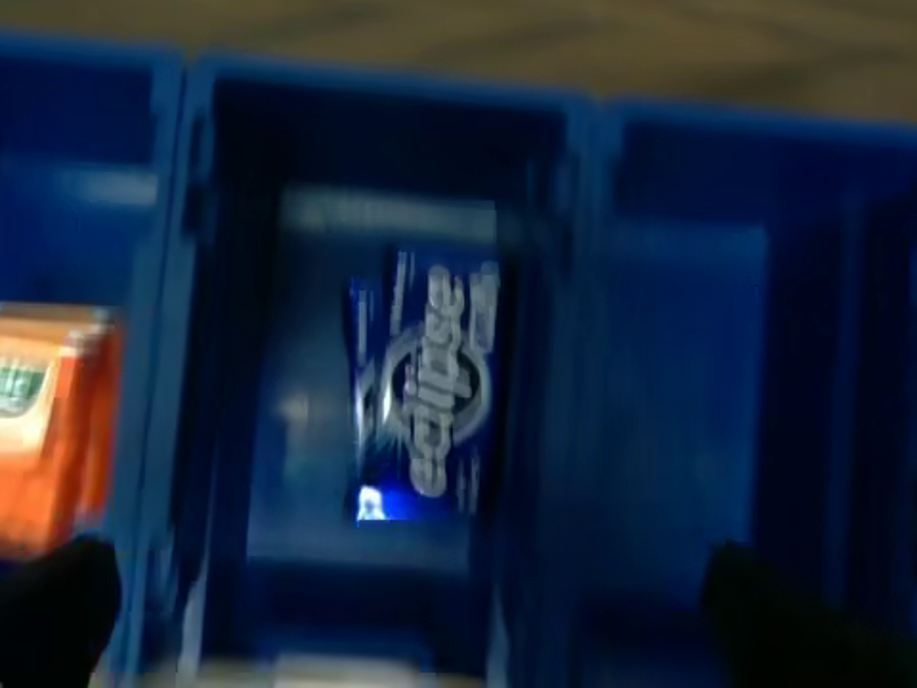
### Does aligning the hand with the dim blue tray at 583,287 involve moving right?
yep

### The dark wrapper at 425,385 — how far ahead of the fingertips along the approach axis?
The axial distance from the jaws to the dark wrapper at 425,385 is 3.0 inches.

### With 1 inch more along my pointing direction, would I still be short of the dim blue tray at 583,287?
yep

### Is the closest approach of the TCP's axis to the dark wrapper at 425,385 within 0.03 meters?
yep

